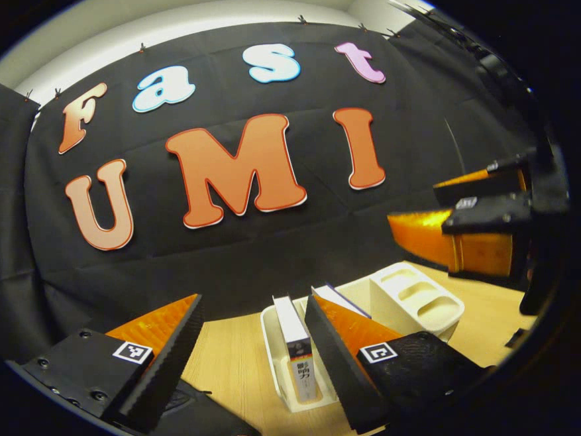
What depth does the camera see the spot at x=103, y=203 at?
1. 40.9 centimeters
2. 19.1 centimeters
1.

I'd like the distance from the camera to the spot at x=284, y=272.
1. 32.2 centimeters
2. 19.0 centimeters
3. 54.6 centimeters
3.

Identify whichever of the spot at x=373, y=173 and the spot at x=212, y=226 lies farther from the camera.
1. the spot at x=212, y=226
2. the spot at x=373, y=173
2.

What's the range from the camera to the spot at x=203, y=73?
1. 82.9 centimeters
2. 41.3 centimeters
3. 166.3 centimeters
2.

Say the depth of the spot at x=267, y=154.
1. 48.0 centimeters
2. 80.4 centimeters
1.

What depth would a depth sensor at the camera report for the spot at x=93, y=140?
1. 92.8 centimeters
2. 36.9 centimeters
3. 58.6 centimeters
4. 147.1 centimeters
2.

